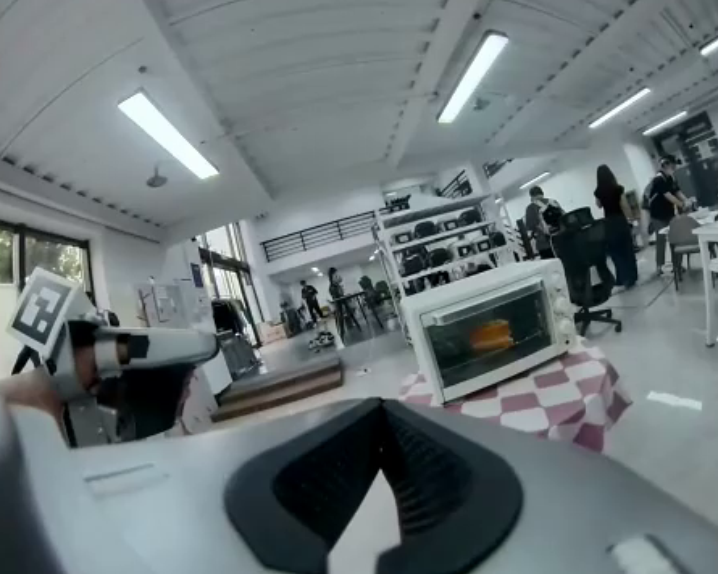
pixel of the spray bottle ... No spray bottle visible
oven position in the image ... (491, 326)
